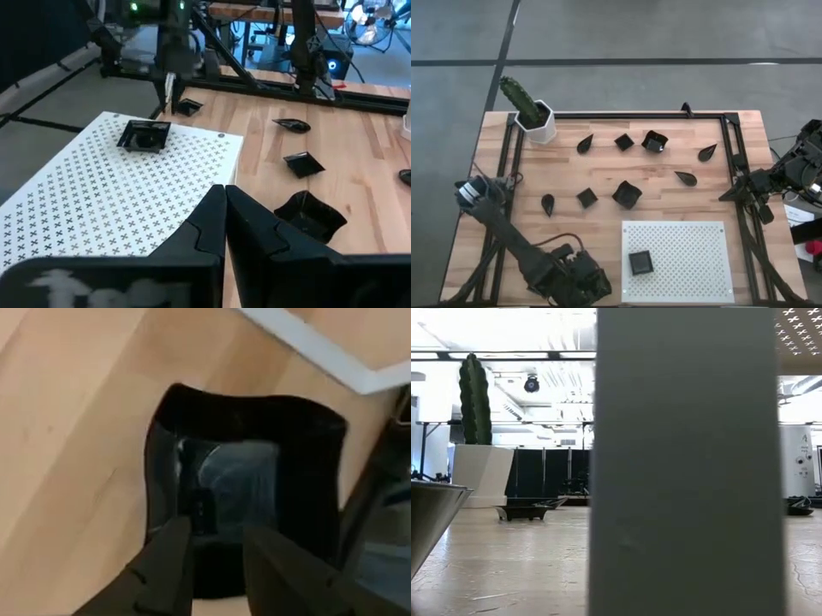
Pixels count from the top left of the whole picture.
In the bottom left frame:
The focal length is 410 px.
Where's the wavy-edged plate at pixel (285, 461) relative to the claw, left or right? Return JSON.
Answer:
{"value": "right"}
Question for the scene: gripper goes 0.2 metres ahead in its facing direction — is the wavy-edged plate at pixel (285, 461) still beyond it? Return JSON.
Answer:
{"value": false}
